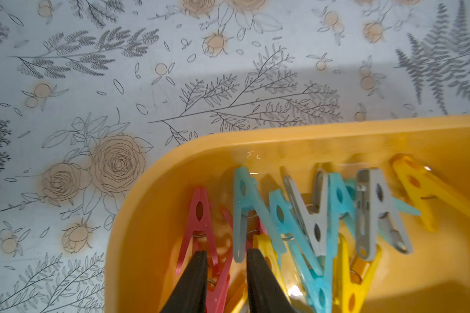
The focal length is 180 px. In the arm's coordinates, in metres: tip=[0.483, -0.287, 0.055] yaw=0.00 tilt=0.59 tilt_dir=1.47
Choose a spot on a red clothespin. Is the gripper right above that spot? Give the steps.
Red clothespin: at (197, 225)
Spot straight below the gripper: (220, 237)
Gap right in the image ≈ -0.015 m
Gap up in the image ≈ 0.010 m
Image right, in the arm's axes = (cos(yaw), sin(yaw)) = (cos(0.00), sin(0.00)) = (1.000, 0.000)
Image up, in the arm's axes = (-sin(yaw), cos(yaw)) = (0.000, 1.000)
Move = gap right * image right + gap up * image up = -0.015 * (1.000, 0.000) + 0.010 * (0.000, 1.000) = (-0.015, 0.010) m
New position = tip + move = (0.483, -0.287) + (-0.015, 0.010) = (0.468, -0.277) m
Distance to move = sqrt((-0.015)^2 + 0.010^2) = 0.018 m
Lined up (within 0.02 m)? 0.018 < 0.02, so yes
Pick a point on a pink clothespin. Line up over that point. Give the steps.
Pink clothespin: at (215, 296)
Spot straight below the gripper: (220, 237)
Gap right in the image ≈ -0.004 m
Gap up in the image ≈ -0.030 m
Image right, in the arm's axes = (cos(yaw), sin(yaw)) = (cos(0.00), sin(0.00)) = (1.000, 0.000)
Image up, in the arm's axes = (-sin(yaw), cos(yaw)) = (0.000, 1.000)
Move = gap right * image right + gap up * image up = -0.004 * (1.000, 0.000) + (-0.030) * (0.000, 1.000) = (-0.004, -0.030) m
New position = tip + move = (0.483, -0.287) + (-0.004, -0.030) = (0.479, -0.317) m
Distance to move = sqrt((-0.004)^2 + (-0.030)^2) = 0.030 m
Lined up already (within 0.02 m)? 0.030 >= 0.02, so no
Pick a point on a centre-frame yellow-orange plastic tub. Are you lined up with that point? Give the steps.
Centre-frame yellow-orange plastic tub: at (421, 281)
Spot straight below the gripper: (220, 237)
Gap right in the image ≈ 0.146 m
Gap up in the image ≈ -0.032 m
Image right, in the arm's axes = (cos(yaw), sin(yaw)) = (cos(0.00), sin(0.00)) = (1.000, 0.000)
Image up, in the arm's axes = (-sin(yaw), cos(yaw)) = (0.000, 1.000)
Move = gap right * image right + gap up * image up = 0.146 * (1.000, 0.000) + (-0.032) * (0.000, 1.000) = (0.146, -0.032) m
New position = tip + move = (0.483, -0.287) + (0.146, -0.032) = (0.629, -0.319) m
Distance to move = sqrt(0.146^2 + (-0.032)^2) = 0.149 m
Lined up (within 0.02 m)? 0.149 >= 0.02, so no
